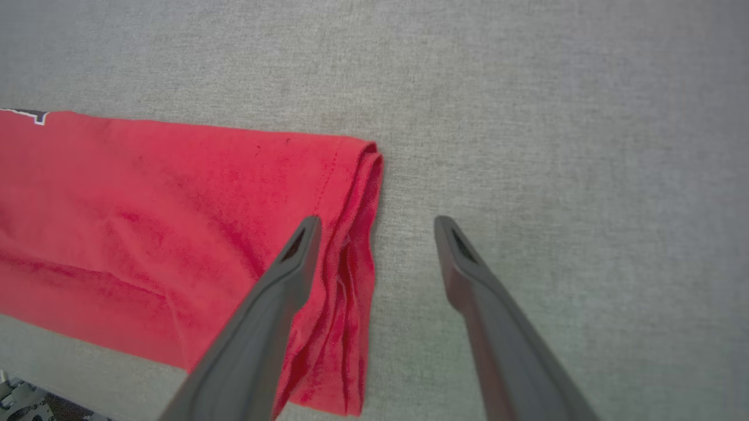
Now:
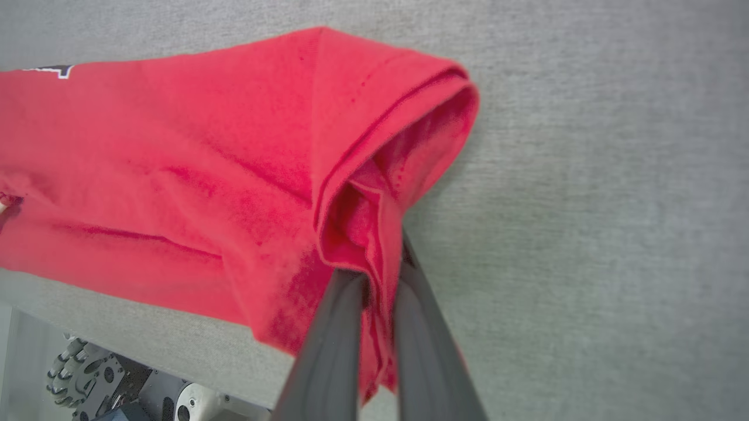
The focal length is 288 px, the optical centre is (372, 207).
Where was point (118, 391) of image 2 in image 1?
out of view
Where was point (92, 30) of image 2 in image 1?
[90, 82]
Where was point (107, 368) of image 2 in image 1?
[36, 417]
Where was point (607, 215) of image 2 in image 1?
[513, 280]
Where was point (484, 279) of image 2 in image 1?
[417, 330]
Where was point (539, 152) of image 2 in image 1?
[462, 226]
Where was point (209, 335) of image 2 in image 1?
[163, 378]
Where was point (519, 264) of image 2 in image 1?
[446, 318]
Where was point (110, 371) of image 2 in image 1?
[41, 416]
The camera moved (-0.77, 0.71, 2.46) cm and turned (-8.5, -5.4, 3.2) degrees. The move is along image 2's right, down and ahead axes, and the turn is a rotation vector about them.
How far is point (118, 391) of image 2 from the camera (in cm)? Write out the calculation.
Match in image 1: out of view, so can't triangulate
Depth: about 43.1 cm
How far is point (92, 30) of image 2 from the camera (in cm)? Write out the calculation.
Match in image 1: (90, 82)
Lens distortion: too large to triangulate
Depth: about 17.6 cm
